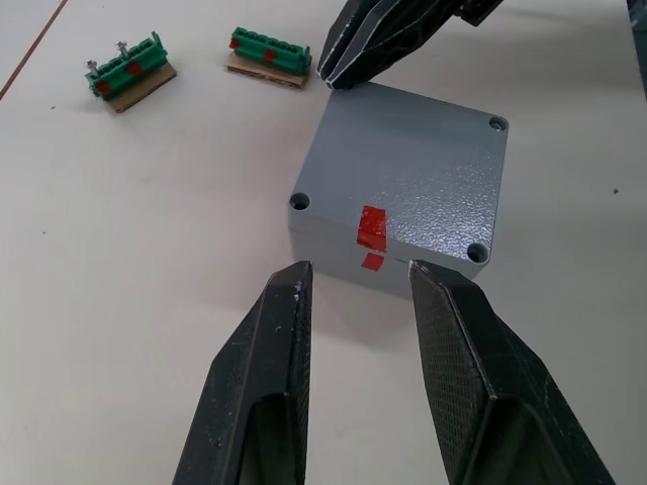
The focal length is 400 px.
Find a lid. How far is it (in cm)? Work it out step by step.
Location: (409, 162)
Endpoints: (309, 151), (497, 200)
Span in the image = √((497 - 309)² + (200 - 151)²) = 194 px
True span ≈ 7.6 cm
Depth = focal length × true span / span in the image = 400 × 7.6 / 194 = 15.7 cm
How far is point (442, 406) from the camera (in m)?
0.075
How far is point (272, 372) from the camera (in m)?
0.060
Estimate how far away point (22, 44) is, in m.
0.255
